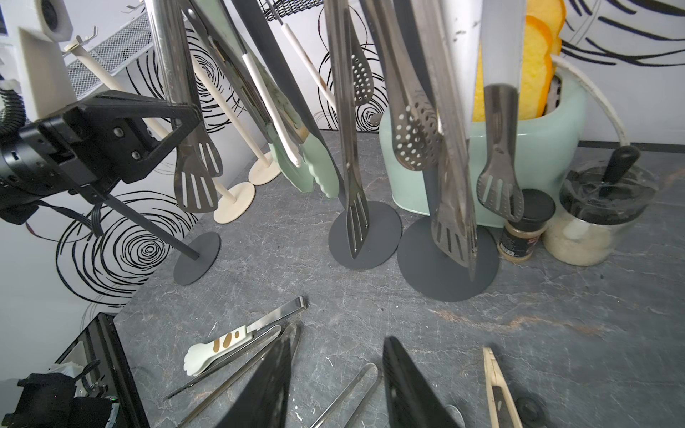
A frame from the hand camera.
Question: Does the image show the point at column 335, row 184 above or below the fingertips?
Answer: above

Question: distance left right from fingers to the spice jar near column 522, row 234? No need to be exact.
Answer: 213 mm right

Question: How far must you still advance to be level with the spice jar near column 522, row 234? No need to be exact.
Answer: 175 mm

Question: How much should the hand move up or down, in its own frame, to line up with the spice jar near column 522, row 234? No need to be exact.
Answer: 55 mm down

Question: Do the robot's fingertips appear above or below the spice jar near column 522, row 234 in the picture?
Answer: below

